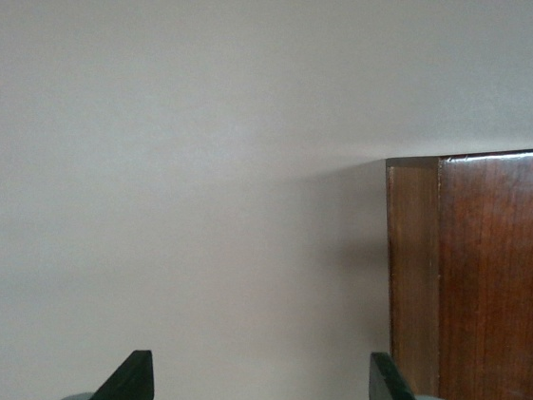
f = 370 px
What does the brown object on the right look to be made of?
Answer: Varnished wood
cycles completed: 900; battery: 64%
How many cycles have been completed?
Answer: 900 cycles
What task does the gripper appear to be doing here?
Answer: No clear task is visible, as the gripper is open and holding nothing in front of a plain surface.
If the end effector travels 0.082 m straight along where it's pointed, does it stop short of the spot at pixel (510, 285)? Format: JSON
Answer: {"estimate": true}
Left or right of the gripper: the spot at pixel (510, 285)? Format: JSON
Answer: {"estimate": "right"}
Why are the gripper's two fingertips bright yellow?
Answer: They aren't yellow; the fingertips at the bottom edge are dark, nearly black.
